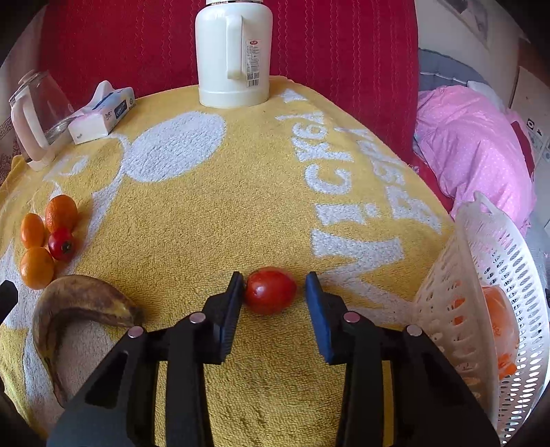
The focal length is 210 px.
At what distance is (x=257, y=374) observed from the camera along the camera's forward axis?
3.65 inches

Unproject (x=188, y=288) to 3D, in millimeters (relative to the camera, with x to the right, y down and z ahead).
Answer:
(-52, 40, 121)

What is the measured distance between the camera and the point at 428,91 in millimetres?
812

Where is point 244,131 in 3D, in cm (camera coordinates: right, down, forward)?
(-3.4, -11.3, 23.5)

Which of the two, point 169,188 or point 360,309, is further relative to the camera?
point 169,188

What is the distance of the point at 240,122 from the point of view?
0.25m

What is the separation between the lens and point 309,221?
0.16 meters

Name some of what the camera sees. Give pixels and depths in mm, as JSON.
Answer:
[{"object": "tomato", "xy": [271, 291], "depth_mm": 104}, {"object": "yellow towel", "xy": [193, 220], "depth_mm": 153}]

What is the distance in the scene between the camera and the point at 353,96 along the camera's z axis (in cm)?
67.4

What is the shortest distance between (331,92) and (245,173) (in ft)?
2.29

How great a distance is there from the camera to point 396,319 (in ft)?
0.36

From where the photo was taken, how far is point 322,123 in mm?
260

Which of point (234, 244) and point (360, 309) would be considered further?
point (234, 244)

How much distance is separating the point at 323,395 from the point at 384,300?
0.07m

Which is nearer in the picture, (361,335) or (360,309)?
(361,335)

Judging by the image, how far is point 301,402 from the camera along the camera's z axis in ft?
0.27

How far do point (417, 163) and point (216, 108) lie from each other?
1081 millimetres

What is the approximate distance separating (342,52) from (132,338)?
3.011ft
